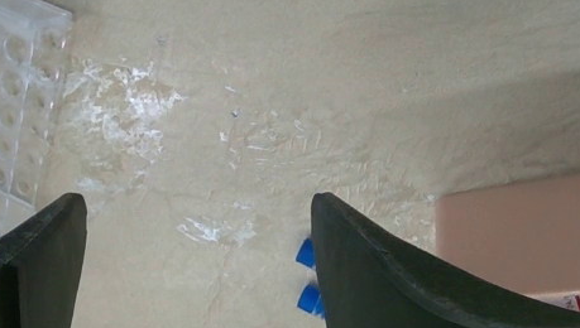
Camera distance of point (27, 295)?
The distance between the camera and point (27, 295) comes out to 9 cm.
Point (94, 223) — depth?
The depth at point (94, 223) is 32 cm.
Give the depth of point (359, 244) relative to the camera.
The estimated depth of point (359, 244) from the camera is 11 cm.
Estimate how far point (359, 244) lies from point (94, 223) in the physical scene.
Point (94, 223) and point (359, 244) are 25 cm apart.
Distance of point (15, 133) from the lens?
Point (15, 133) is at a depth of 31 cm.
Point (13, 165) is how far from the camera?
Point (13, 165) lies at roughly 32 cm from the camera.
Tell me the distance from the camera to point (526, 19).
Point (526, 19) is at a depth of 24 cm.
Distance from camera to point (415, 17): does it exceed 50 cm?
no
